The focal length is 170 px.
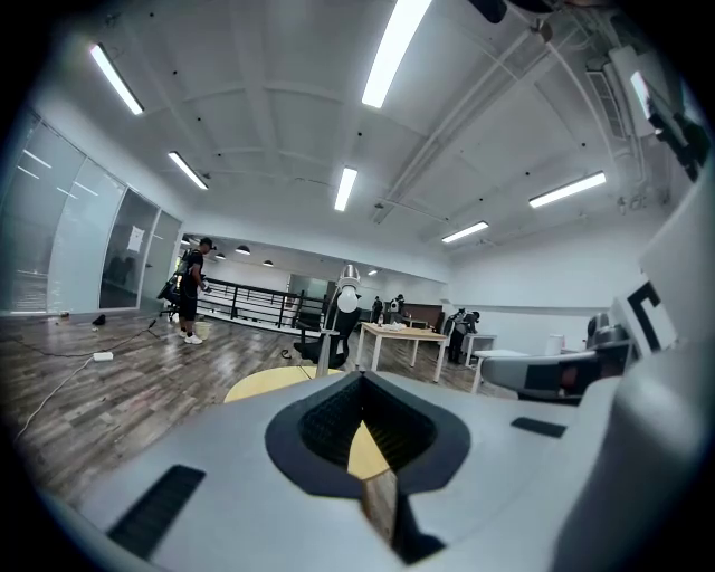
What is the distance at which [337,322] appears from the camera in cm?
167.2

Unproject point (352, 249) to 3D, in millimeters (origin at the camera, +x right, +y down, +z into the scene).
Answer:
(-211, -980, 4302)

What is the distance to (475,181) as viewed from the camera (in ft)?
7.717

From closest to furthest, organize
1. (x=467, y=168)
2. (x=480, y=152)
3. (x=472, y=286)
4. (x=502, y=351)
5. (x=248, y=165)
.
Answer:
(x=502, y=351)
(x=480, y=152)
(x=467, y=168)
(x=248, y=165)
(x=472, y=286)

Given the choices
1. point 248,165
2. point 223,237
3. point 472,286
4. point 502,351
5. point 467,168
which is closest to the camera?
point 502,351

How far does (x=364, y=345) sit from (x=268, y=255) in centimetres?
421.4

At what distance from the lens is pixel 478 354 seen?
131.3 cm

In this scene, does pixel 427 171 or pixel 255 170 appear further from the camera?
pixel 255 170

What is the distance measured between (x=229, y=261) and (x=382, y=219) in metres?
5.174

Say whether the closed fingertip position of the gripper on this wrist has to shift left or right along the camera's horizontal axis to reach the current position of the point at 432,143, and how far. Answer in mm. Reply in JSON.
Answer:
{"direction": "right", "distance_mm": 1071}

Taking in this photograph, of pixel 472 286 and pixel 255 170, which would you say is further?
pixel 472 286

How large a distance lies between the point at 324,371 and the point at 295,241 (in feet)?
13.312

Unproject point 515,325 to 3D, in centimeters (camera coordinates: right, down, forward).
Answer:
(351.8, 87.0, 299.9)

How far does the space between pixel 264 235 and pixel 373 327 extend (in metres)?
3.525

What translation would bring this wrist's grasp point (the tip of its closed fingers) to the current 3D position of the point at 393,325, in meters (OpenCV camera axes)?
(0.479, 0.510, 2.314)

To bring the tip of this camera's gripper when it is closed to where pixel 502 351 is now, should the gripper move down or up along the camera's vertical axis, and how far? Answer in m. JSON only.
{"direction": "down", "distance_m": 0.635}

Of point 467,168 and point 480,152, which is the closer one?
point 480,152

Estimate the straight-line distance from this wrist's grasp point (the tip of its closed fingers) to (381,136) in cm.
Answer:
313.5

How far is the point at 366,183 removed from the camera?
322.5 centimetres

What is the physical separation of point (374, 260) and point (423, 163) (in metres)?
2.570

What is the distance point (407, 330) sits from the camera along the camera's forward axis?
2620mm

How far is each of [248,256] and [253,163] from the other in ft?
10.105

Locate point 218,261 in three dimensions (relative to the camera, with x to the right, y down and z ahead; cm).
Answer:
(-492.5, -88.5, 481.5)

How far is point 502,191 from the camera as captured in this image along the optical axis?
7.496 ft

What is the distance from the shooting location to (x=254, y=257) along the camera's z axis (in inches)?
199.37

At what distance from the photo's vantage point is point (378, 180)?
10.120 ft

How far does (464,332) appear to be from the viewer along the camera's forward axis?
129.29 inches
